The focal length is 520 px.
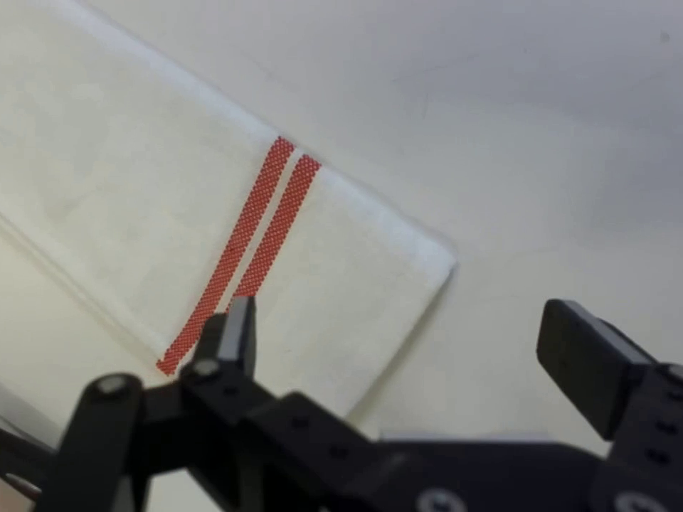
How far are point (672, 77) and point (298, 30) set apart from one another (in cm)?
13.3

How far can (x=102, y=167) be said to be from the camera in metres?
0.262

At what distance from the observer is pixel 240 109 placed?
0.753 feet

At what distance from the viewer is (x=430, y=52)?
198 millimetres

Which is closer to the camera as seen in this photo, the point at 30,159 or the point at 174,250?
the point at 174,250

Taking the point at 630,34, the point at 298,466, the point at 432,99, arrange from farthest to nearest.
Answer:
the point at 432,99 → the point at 630,34 → the point at 298,466

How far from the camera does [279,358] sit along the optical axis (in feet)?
0.797

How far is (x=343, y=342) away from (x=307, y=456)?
146mm

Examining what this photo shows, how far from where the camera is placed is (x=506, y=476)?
0.297 ft

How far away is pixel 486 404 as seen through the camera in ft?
0.701

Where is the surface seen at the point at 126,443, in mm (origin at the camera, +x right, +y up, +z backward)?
(-38, -33, -88)

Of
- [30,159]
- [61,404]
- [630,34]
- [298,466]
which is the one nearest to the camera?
[298,466]

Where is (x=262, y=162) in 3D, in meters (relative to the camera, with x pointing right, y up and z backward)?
(-0.035, 0.041, -0.229)

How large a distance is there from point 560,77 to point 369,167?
0.243 ft

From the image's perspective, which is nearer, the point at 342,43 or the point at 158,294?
the point at 342,43

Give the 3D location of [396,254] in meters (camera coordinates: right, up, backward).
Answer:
(0.022, 0.001, -0.214)

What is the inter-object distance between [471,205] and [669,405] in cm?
11.1

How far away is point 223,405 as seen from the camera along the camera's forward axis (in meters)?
0.102

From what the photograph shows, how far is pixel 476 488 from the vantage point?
0.087 m

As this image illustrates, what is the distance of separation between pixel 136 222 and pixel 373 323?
0.132 metres

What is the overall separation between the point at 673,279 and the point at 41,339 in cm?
32.1

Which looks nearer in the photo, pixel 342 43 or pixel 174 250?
pixel 342 43

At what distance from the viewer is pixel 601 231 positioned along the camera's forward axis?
0.189 meters
